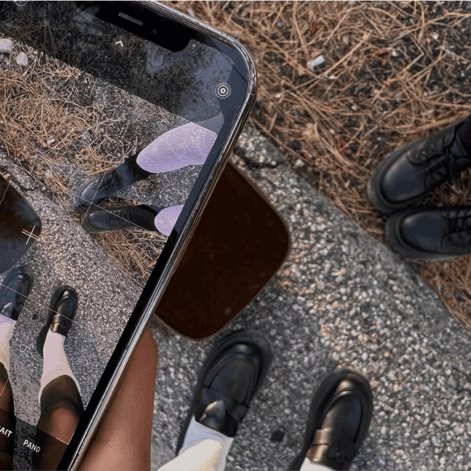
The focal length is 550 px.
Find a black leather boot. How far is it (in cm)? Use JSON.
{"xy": [445, 154], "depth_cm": 91.1}
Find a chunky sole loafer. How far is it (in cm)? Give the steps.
Location: (228, 383)
Edge pixels: (178, 452), (255, 335)
Apparent span = √((255 - 178)² + (452 - 335)²) = 140 px
True span ≈ 24.9 cm
Distance = focal length · true span / apparent span = 550 · 24.9 / 140 = 97.8 cm
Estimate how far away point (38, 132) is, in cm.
68.1
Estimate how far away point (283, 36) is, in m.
0.97
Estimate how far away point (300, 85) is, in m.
0.98
